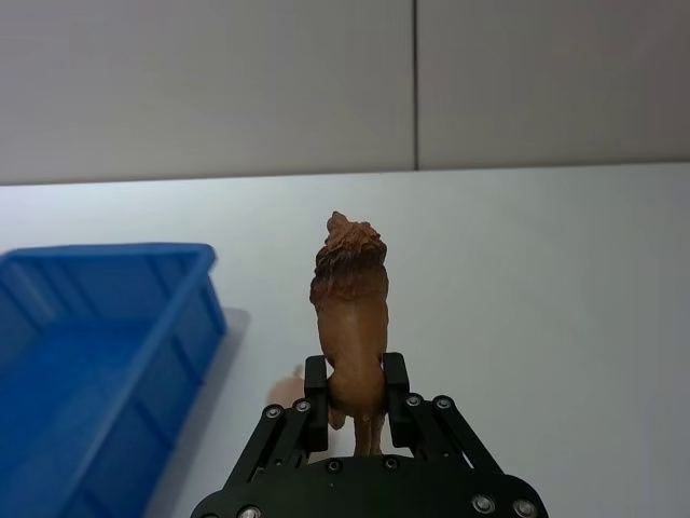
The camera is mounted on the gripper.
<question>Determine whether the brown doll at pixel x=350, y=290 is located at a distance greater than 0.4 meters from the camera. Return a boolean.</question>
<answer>false</answer>
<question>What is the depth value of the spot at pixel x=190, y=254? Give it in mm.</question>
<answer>approx. 304 millimeters</answer>
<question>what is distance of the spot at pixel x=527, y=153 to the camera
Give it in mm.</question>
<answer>approx. 486 millimeters</answer>
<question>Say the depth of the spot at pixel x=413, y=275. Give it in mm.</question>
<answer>approx. 367 millimeters</answer>
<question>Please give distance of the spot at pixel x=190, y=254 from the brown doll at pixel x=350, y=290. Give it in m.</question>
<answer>approx. 0.188 meters</answer>
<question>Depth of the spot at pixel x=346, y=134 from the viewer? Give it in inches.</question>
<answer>approx. 20.0 inches</answer>
